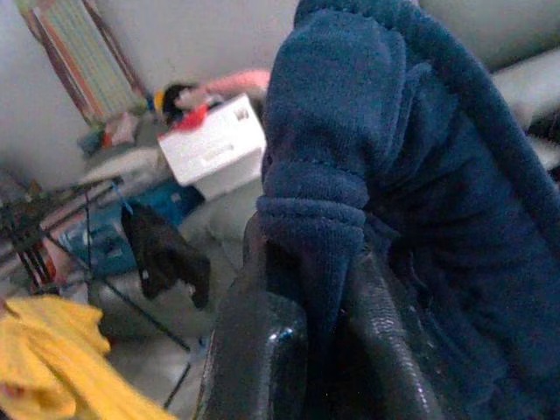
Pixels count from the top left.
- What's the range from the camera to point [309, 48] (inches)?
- roughly 3.0 in
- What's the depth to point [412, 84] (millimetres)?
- roughly 87 mm
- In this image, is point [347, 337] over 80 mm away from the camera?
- no
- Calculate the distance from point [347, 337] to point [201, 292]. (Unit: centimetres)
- roughly 98.4 cm
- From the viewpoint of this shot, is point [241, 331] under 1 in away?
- no
